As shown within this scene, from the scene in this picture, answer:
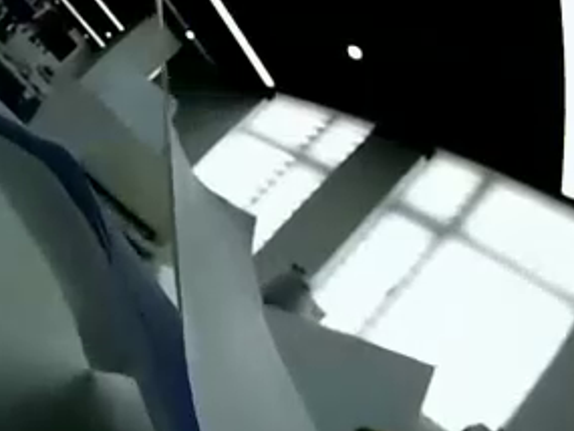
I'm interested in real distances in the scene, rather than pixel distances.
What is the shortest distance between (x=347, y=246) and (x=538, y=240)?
1469 mm

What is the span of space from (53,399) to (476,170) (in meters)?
3.543

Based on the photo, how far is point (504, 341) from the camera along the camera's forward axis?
7.721ft

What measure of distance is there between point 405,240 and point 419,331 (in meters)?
0.752

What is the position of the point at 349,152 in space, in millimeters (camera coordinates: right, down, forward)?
(582, -604, 3964)

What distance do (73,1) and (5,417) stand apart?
8.482 meters

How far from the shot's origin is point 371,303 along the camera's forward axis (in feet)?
9.642

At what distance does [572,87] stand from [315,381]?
204.6cm

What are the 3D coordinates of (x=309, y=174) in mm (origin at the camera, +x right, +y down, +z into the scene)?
(208, -393, 4029)

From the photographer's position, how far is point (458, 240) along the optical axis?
294.0 centimetres

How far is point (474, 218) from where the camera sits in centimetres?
299.0

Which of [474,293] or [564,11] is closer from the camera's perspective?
[564,11]

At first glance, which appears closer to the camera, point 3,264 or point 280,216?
point 3,264

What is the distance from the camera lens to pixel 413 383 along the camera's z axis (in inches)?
18.33

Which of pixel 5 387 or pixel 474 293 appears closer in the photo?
pixel 5 387

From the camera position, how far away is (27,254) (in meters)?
0.276

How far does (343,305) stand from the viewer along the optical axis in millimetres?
3028

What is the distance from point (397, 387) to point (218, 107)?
5.467 meters

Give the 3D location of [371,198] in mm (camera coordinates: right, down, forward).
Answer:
(701, -149, 3499)

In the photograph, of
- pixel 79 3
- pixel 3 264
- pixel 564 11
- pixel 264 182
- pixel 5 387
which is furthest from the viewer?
pixel 79 3

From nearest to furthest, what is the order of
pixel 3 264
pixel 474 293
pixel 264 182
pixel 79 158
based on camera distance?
pixel 3 264 < pixel 79 158 < pixel 474 293 < pixel 264 182

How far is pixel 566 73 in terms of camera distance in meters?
1.681

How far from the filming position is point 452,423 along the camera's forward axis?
7.184ft
